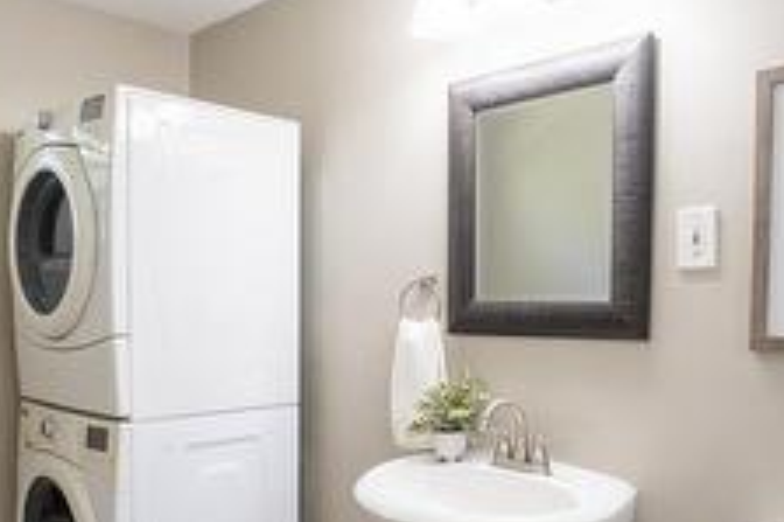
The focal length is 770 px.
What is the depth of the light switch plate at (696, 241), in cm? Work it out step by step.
Opposite edges: (697, 204), (697, 271)
Physical size ≈ 13.6 cm
Size in the image = 271 - 204 = 67 px
Depth = focal length * physical size / size in the image = 770 * 13.6 / 67 = 156.3 cm
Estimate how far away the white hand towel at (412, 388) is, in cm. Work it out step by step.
Opposite edges: (424, 318), (412, 449)
Physical size ≈ 34.3 cm
Size in the image = sqrt((424 - 412)^2 + (449 - 318)^2) = 132 px
Depth = focal length * physical size / size in the image = 770 * 34.3 / 132 = 200.1 cm
